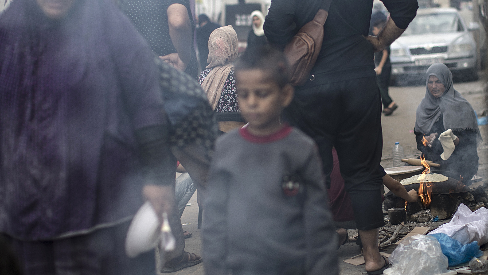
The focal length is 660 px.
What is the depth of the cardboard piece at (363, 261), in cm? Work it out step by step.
Endpoints: (344, 260), (389, 255)
True size ≈ 32.4 cm
Size in the image = √((389 - 344)² + (260 - 255)²) = 45 px
Depth = focal length × true size / size in the image = 660 × 32.4 / 45 = 475.2 cm
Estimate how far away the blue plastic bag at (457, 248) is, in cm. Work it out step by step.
Endpoints: (427, 235), (482, 254)
True size ≈ 39.3 cm
Size in the image = √((482 - 427)² + (254 - 235)²) = 58 px
Depth = focal length × true size / size in the image = 660 × 39.3 / 58 = 447.2 cm
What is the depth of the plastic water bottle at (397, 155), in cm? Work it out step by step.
Endpoints: (397, 141), (397, 166)
True size ≈ 26.5 cm
Size in the image = 166 - 141 = 25 px
Depth = focal length × true size / size in the image = 660 × 26.5 / 25 = 699.6 cm
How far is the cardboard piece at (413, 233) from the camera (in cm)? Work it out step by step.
Endpoints: (397, 241), (429, 230)
True size ≈ 26.7 cm
Size in the image = √((429 - 397)² + (241 - 230)²) = 34 px
Depth = focal length × true size / size in the image = 660 × 26.7 / 34 = 518.3 cm
